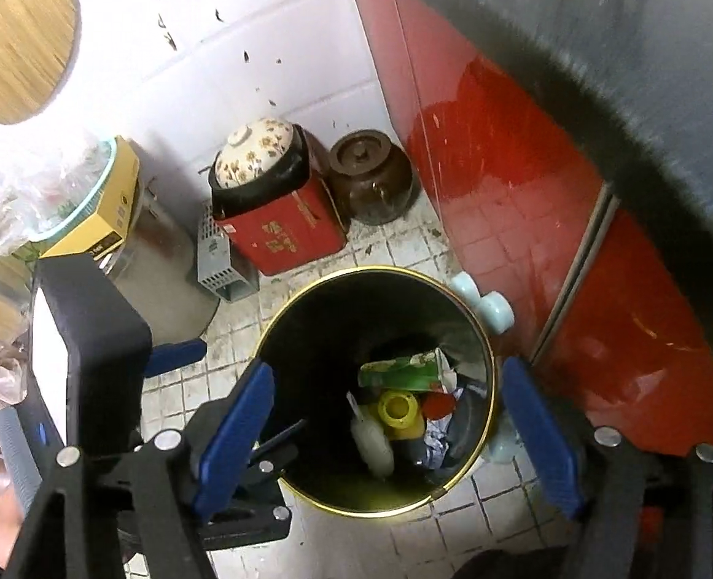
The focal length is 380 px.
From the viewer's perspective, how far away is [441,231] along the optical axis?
95.0cm

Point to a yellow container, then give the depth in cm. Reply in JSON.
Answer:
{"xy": [400, 412], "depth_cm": 51.3}

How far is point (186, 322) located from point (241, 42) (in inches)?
28.66

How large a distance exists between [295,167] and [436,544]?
0.850 m

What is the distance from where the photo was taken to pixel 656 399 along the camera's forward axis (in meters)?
0.166

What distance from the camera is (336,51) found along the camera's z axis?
2.556 feet

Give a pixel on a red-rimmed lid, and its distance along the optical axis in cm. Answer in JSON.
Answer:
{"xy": [440, 406], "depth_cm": 50.3}

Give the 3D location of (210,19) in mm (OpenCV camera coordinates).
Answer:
(-341, -585, 633)

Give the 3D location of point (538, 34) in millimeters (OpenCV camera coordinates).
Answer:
(61, -88, 98)

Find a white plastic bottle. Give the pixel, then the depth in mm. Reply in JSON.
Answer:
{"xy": [373, 446], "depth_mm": 474}

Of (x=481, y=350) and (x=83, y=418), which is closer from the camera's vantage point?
(x=83, y=418)

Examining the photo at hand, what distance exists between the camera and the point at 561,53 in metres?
0.090

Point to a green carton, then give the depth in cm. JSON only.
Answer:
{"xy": [397, 375], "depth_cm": 51.4}

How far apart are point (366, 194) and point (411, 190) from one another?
0.647 ft

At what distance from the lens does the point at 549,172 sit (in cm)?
21.0

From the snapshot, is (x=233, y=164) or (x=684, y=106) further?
(x=233, y=164)

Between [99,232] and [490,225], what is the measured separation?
29.30 inches

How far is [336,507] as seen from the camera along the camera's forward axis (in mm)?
292

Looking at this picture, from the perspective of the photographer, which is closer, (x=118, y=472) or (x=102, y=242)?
(x=118, y=472)

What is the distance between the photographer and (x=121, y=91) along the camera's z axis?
28.06 inches

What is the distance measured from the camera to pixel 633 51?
8.3cm
